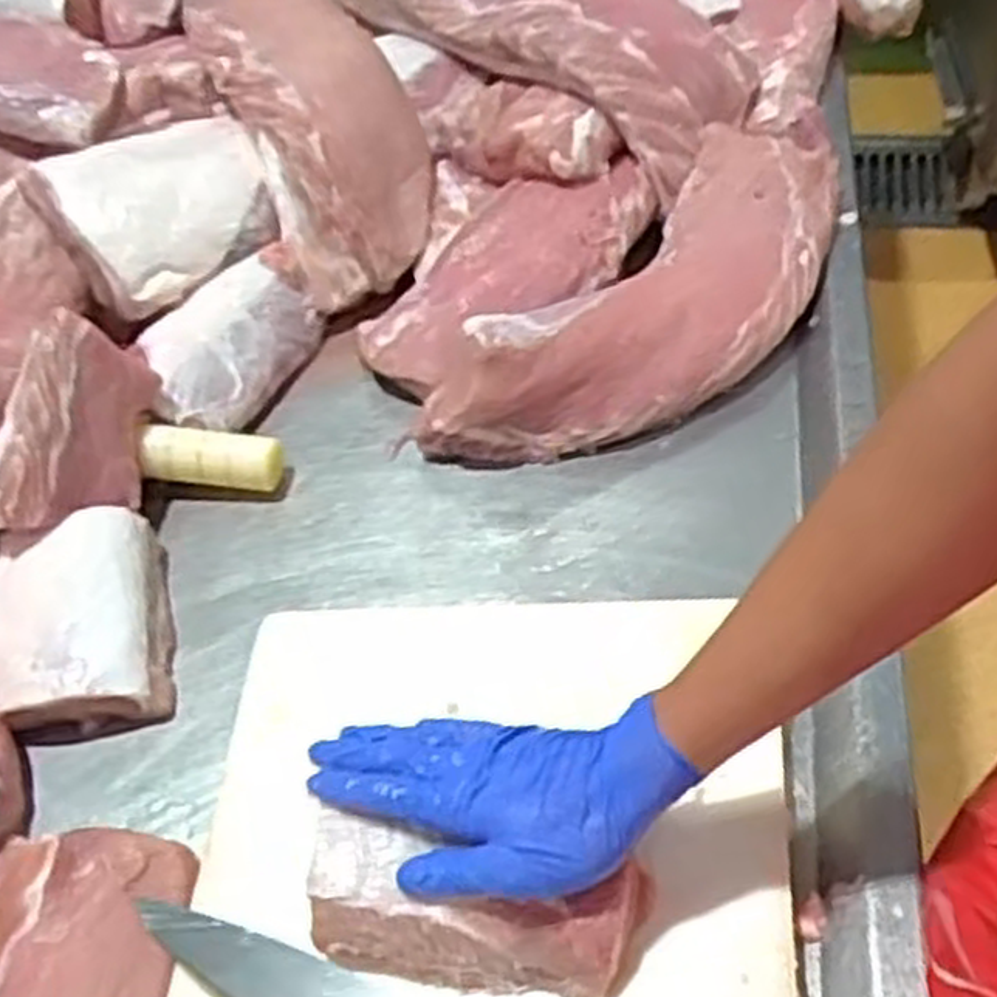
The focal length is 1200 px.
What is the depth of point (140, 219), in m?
0.845
